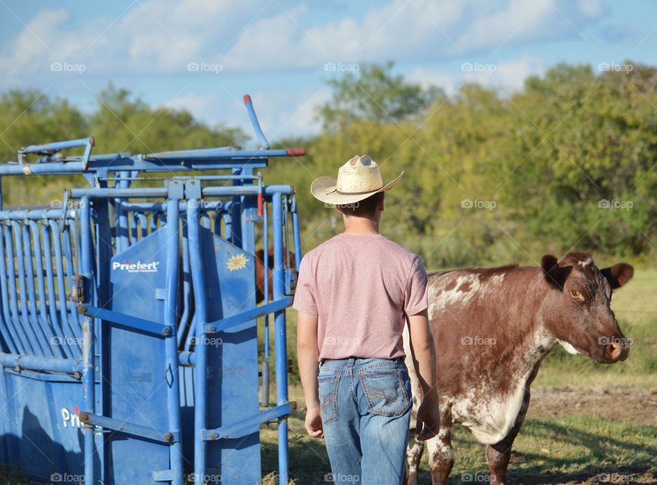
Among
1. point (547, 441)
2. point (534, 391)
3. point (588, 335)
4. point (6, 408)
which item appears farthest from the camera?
point (534, 391)

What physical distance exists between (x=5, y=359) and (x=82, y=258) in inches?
110

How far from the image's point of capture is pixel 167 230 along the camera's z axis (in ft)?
38.3

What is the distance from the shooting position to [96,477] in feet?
38.2

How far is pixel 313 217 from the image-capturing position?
7669cm

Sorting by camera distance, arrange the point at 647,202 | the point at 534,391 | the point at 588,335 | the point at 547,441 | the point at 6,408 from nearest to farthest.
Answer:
the point at 588,335, the point at 6,408, the point at 547,441, the point at 534,391, the point at 647,202

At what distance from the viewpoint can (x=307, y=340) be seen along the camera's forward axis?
742 cm

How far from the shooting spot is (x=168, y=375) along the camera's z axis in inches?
455

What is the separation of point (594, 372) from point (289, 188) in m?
12.8

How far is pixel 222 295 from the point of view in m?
11.9

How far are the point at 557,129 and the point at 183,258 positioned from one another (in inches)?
1906

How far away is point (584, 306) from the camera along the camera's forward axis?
39.8ft

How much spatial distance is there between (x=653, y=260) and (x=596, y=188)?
596 centimetres

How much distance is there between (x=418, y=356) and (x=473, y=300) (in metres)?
6.09

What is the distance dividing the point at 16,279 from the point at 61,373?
342 centimetres

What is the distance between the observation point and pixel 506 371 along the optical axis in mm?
12742

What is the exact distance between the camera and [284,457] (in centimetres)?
1189

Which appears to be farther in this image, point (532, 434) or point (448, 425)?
point (532, 434)

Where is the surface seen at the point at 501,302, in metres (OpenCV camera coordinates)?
(1.29, 0.45, 12.98)

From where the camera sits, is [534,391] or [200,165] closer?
[200,165]

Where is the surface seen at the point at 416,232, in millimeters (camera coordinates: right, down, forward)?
(3149, -343, 62562)

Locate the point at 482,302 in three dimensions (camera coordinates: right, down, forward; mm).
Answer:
(1166, 455, 13203)

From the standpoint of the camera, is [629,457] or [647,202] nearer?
[629,457]
